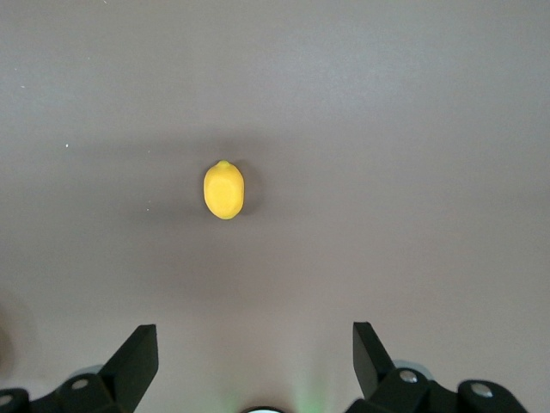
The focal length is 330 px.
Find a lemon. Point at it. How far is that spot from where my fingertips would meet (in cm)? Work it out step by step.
Where the fingertips would meet: at (255, 329), depth ≈ 16.4 cm
Lemon: at (224, 182), depth ≈ 48.7 cm
Ahead = object depth - fingertip depth = 48.7 - 16.4 = 32.3 cm
Right of the fingertips ≈ -6.6 cm
Down from the fingertips ≈ -9.6 cm
Straight-line distance = √(ahead² + right² + down²) = √(32.3² + (-6.6)² + (-9.6)²) = 34.3 cm
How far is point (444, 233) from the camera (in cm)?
56.1
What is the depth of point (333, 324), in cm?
62.3
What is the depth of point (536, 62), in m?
0.478
